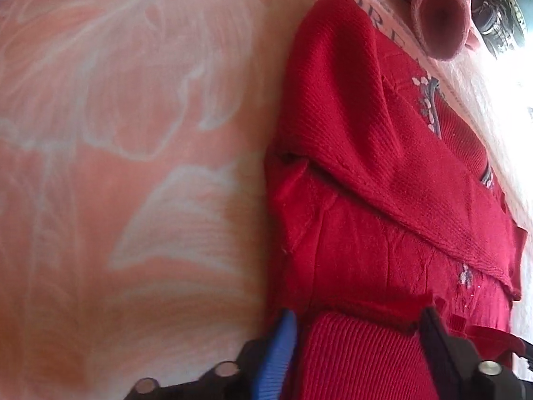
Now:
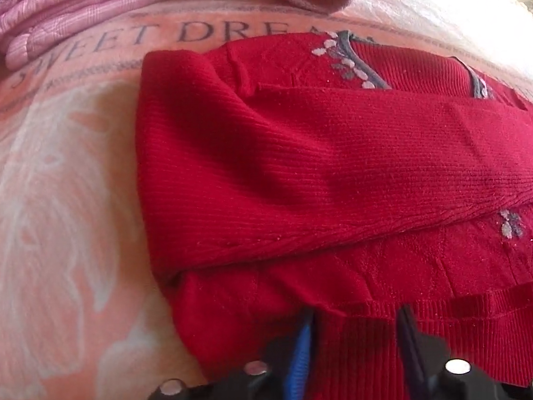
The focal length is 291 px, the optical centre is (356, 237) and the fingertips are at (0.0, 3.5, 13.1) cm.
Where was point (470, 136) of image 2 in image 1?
[471, 205]
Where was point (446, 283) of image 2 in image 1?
[424, 283]
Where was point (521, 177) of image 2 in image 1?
[485, 251]
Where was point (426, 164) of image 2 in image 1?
[444, 203]
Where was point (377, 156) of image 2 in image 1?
[423, 178]
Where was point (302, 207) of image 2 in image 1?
[374, 175]
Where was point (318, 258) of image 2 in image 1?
[370, 213]
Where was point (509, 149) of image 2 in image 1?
[486, 229]
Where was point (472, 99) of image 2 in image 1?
[479, 182]
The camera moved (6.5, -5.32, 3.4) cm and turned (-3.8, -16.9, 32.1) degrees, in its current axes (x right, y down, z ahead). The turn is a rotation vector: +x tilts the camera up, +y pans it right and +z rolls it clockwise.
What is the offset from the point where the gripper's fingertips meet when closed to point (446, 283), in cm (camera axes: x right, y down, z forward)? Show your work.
In image 1: (424, 283)
Lens distortion: small
With the camera's turn undone = (424, 283) rotated by (3.8, 16.9, -32.1) degrees = (530, 195)
Disparity in y = 195 − 283 = -88 px
Pixels from centre = 195 − 237 = -42 px
Depth = (focal length × move down − pixels from centre × move ahead) / disparity = (291 × (-5.32) − (-42) × 3.4) / (-88) = (-1548.12 − (-142.8)) / (-88) = -1405.32 / (-88) = 16.0 cm
Right of the camera ≈ 5.2 cm
Down from the camera ≈ 2.7 cm
From the fingertips = (right, down, depth) − fingertips = (5.2, 2.7, 16.0) − (0.0, 3.5, 13.1) = (5.2, -0.8, 2.9) cm
Would the fingertips close on that exact spot? no
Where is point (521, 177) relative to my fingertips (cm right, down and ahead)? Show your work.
In image 1: (485, 251)
Lens distortion: too large to triangulate
Depth by eye ≈ 21.3 cm
Right of the camera ≈ 13.9 cm
Down from the camera ≈ -5.1 cm
From the fingertips = (right, down, depth) − fingertips = (13.9, -5.1, 21.3) − (0.0, 3.5, 13.1) = (13.9, -8.6, 8.2) cm
Would the fingertips close on that exact spot? no
